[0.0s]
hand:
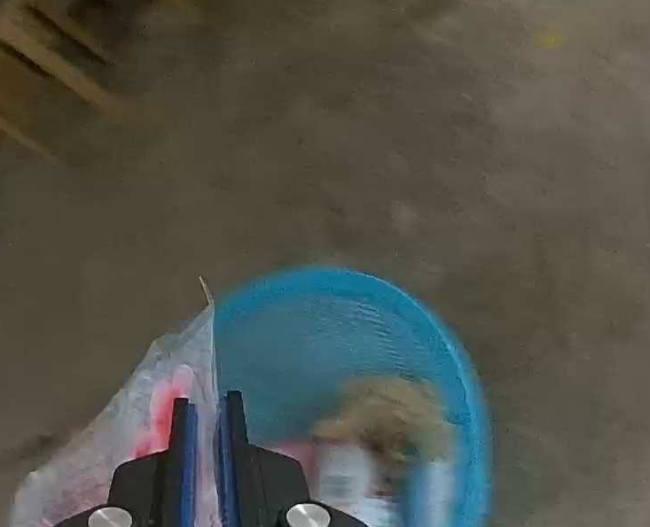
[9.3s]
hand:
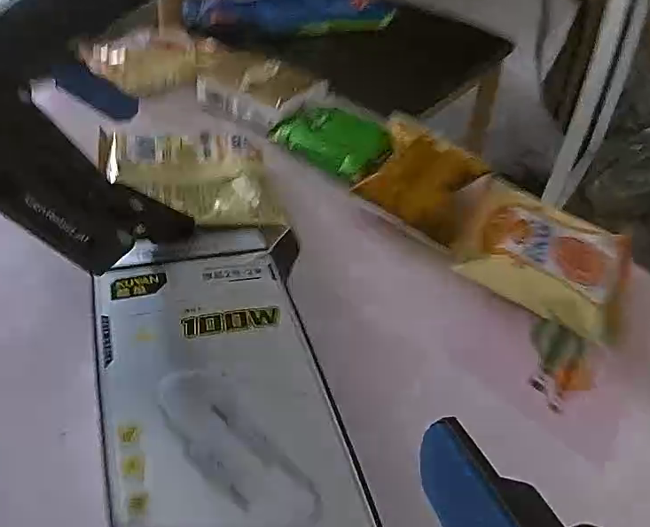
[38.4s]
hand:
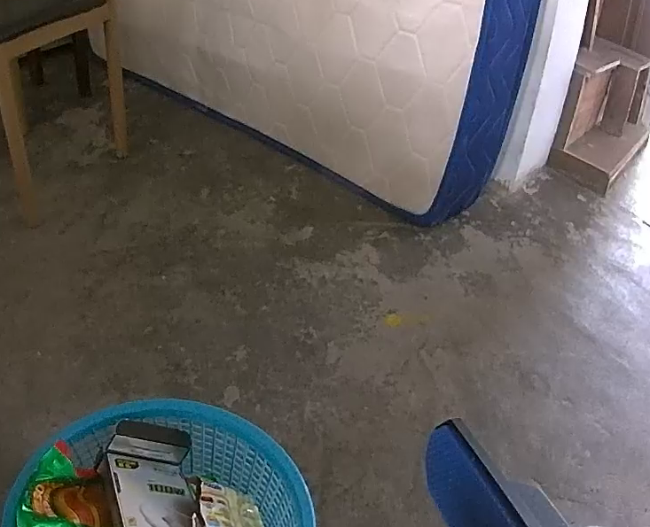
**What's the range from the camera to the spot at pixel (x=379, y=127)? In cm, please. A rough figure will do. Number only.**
109

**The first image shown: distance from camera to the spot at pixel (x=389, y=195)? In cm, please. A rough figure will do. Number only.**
63

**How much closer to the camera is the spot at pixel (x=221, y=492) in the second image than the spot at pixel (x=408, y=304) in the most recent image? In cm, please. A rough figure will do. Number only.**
80

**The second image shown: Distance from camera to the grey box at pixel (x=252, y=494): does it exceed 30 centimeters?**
no

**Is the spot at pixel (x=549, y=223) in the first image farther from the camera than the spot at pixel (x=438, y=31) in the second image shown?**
no

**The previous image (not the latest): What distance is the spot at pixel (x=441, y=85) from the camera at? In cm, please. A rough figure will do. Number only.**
60

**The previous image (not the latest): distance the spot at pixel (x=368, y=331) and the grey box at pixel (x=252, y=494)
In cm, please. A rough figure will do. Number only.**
10

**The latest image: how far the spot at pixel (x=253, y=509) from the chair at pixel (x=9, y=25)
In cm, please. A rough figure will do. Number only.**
88

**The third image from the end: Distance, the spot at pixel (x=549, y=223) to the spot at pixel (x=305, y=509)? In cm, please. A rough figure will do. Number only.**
49

